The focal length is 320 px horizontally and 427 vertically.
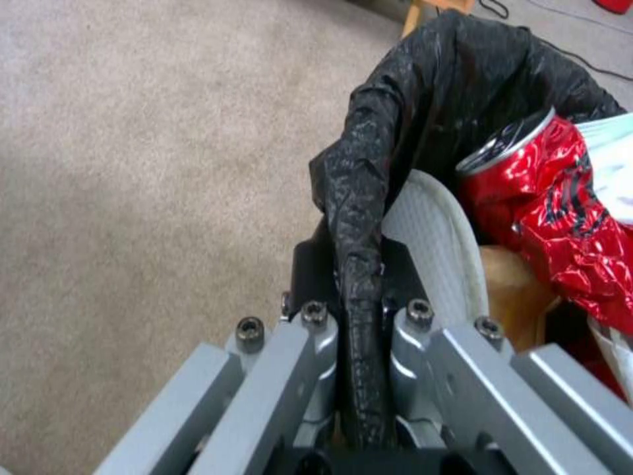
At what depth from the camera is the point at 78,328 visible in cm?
47.0

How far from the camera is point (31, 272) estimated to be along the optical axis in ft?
1.639

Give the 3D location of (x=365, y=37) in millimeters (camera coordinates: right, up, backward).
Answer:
(160, 471, -1028)

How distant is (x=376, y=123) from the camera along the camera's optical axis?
12.3 cm

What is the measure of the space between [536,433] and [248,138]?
717 millimetres

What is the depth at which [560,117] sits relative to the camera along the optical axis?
0.155 m

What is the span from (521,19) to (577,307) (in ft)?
5.004

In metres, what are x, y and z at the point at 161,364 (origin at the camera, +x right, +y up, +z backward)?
(-0.224, -0.142, -0.466)

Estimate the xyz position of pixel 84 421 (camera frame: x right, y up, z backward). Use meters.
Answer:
(-0.304, -0.184, -0.417)

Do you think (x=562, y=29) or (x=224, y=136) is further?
(x=562, y=29)

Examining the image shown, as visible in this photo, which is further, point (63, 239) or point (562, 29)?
point (562, 29)

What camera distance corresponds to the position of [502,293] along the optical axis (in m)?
0.154

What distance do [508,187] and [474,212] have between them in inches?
0.78

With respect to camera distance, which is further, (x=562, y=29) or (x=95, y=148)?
(x=562, y=29)

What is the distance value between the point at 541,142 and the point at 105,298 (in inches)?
22.35

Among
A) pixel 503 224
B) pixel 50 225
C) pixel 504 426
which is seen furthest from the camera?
pixel 50 225

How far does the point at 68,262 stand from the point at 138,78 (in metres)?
0.398

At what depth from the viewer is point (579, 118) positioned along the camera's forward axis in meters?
0.155

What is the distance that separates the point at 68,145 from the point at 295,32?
2.096 feet

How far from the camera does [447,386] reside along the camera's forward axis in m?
0.080

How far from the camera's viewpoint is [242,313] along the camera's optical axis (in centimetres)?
52.2

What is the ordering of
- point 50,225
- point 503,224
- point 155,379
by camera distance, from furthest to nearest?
point 50,225 → point 155,379 → point 503,224

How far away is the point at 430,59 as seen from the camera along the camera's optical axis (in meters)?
0.135
